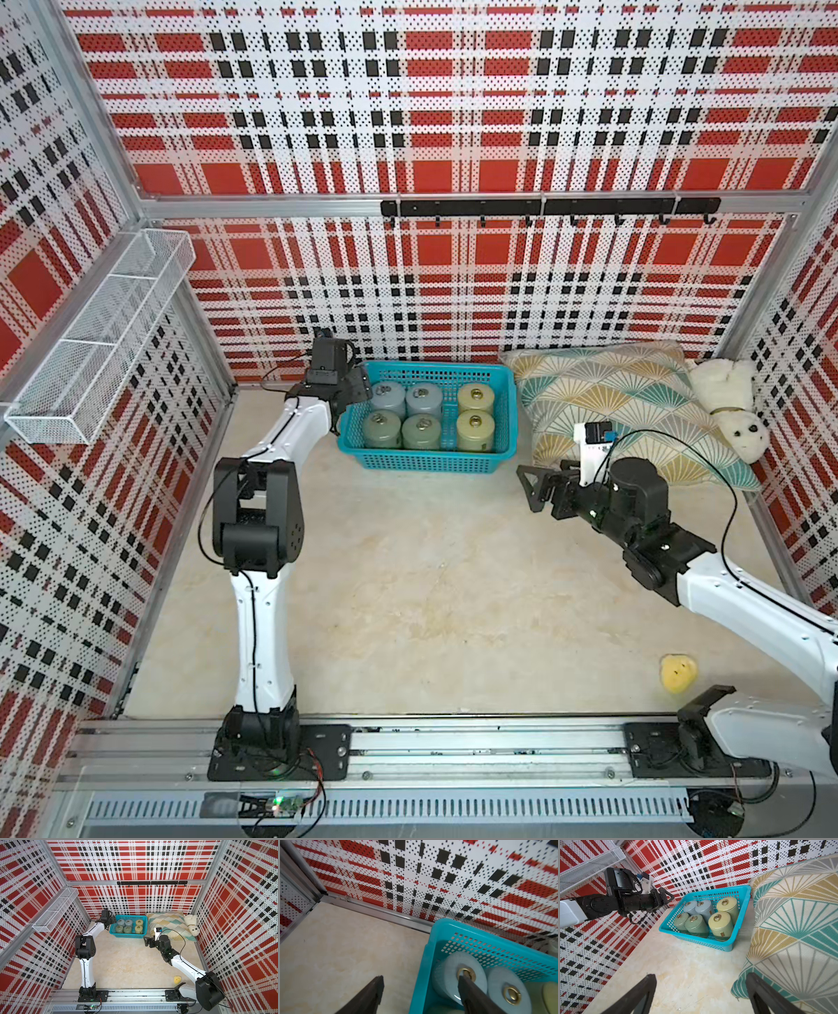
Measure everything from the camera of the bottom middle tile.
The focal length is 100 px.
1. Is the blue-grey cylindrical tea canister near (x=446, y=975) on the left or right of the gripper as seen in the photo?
right
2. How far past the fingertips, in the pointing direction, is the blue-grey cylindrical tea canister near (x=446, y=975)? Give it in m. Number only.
0.043
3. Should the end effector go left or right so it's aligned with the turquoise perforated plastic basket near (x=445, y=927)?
right
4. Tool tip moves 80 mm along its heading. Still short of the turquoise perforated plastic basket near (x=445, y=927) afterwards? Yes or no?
yes
